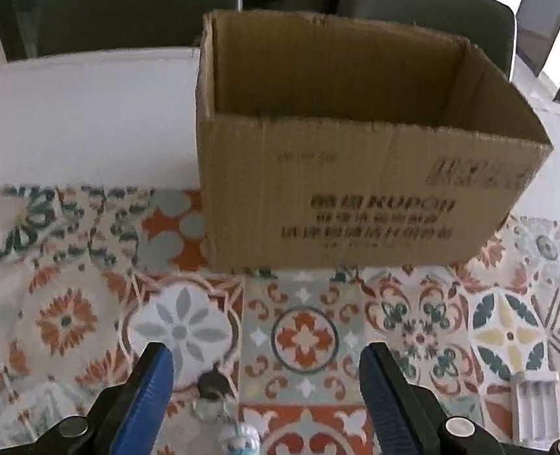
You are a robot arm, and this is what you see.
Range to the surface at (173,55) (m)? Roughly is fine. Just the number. 0.53
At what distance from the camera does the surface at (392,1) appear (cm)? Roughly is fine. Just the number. 66
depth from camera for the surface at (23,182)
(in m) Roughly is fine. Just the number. 0.36
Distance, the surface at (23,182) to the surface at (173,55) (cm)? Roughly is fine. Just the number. 29
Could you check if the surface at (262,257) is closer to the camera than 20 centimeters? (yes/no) no
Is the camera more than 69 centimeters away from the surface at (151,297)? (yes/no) no
